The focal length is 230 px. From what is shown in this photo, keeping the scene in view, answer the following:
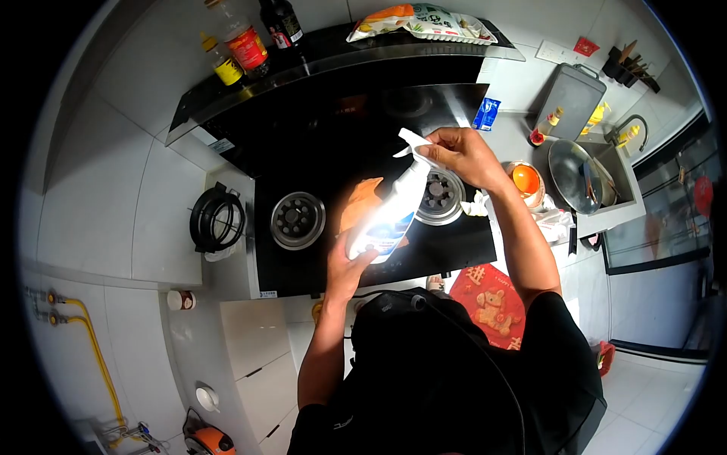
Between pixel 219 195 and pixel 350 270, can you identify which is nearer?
pixel 350 270

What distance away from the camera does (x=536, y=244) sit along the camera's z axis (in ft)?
1.068

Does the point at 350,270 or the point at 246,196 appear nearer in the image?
the point at 350,270

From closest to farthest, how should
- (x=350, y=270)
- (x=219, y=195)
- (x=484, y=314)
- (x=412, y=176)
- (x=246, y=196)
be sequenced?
(x=412, y=176) → (x=350, y=270) → (x=219, y=195) → (x=246, y=196) → (x=484, y=314)

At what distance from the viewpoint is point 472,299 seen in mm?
1440

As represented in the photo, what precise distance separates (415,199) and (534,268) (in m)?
0.250

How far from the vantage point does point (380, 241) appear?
1.408ft

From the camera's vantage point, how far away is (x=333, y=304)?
1.387 ft

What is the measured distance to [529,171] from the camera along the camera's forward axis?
0.667 m

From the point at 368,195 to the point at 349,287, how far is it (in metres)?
0.394

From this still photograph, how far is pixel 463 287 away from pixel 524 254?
1.239 meters

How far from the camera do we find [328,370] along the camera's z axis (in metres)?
0.387

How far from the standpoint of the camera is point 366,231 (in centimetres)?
40.8

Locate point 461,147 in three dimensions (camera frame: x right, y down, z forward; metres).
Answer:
(0.127, -0.128, 0.304)

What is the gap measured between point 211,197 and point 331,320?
730 mm

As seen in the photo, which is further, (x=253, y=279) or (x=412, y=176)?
(x=253, y=279)

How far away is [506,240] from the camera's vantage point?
0.352 metres

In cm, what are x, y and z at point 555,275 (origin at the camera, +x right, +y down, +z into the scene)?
(33.6, 7.4, 33.0)

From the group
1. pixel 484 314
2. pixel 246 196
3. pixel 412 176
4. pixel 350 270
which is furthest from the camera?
pixel 484 314

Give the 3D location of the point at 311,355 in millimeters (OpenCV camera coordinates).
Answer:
(-126, 238, 407)

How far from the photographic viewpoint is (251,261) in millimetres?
803

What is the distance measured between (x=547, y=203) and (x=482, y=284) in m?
0.860

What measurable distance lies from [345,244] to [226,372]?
0.986 metres
